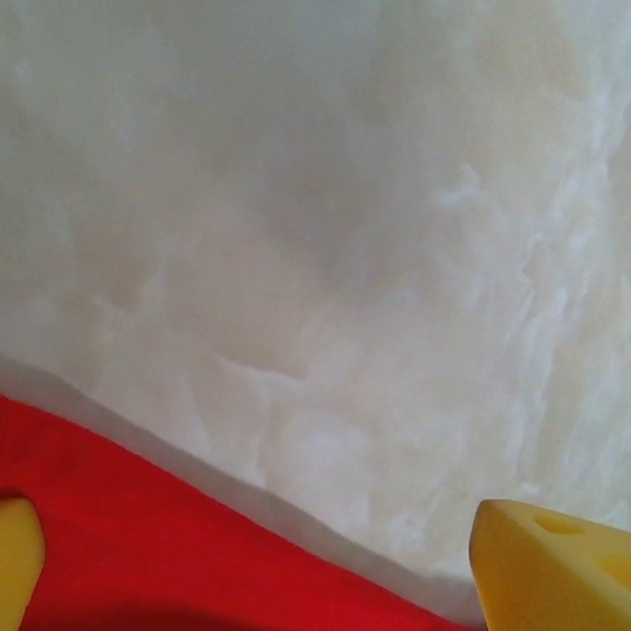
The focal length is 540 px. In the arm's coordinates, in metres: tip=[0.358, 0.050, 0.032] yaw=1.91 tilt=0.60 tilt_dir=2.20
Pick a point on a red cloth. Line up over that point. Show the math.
Red cloth: at (155, 569)
Where the gripper would land: (197, 473)
Gap right in the picture ≈ -0.011 m
Gap up in the picture ≈ -0.018 m
Picture right, in the arm's axes = (cos(yaw), sin(yaw)) = (cos(1.91), sin(1.91)) = (-0.333, 0.943)
Picture up, in the arm's axes = (-sin(yaw), cos(yaw)) = (-0.943, -0.333)
Move = gap right · picture right + gap up · picture up = -0.011 · (-0.333, 0.943) + (-0.018) · (-0.943, -0.333) = (0.021, -0.004) m
New position = tip + move = (0.358, 0.050) + (0.021, -0.004) = (0.379, 0.046) m
Distance to move = √(0.021² + (-0.004)²) = 0.021 m
Lined up before moving (within 0.02 m)? 0.021 ≥ 0.02, so no
